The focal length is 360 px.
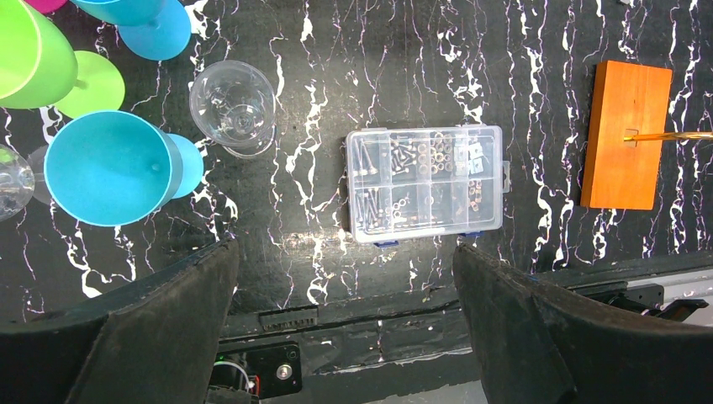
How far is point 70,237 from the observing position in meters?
0.41

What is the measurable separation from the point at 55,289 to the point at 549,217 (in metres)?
0.66

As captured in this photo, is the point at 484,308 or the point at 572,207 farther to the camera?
the point at 572,207

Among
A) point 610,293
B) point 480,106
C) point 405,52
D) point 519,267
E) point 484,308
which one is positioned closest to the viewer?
point 484,308

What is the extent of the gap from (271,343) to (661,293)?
644 mm

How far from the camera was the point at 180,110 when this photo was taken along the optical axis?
16.32 inches

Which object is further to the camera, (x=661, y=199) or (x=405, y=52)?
(x=661, y=199)

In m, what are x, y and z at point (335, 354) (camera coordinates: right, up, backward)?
(-0.020, -0.203, -0.495)

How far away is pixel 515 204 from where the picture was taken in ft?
1.74

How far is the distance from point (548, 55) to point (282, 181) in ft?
1.36

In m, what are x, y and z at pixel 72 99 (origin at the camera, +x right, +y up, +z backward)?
(-0.296, 0.113, -0.384)

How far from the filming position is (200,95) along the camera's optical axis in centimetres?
23.3

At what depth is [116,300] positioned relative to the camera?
84 mm

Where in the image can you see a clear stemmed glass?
(232, 104)

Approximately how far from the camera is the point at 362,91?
459mm

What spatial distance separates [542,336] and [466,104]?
0.46 meters

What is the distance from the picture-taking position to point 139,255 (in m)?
0.42

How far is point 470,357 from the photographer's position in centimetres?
53.9
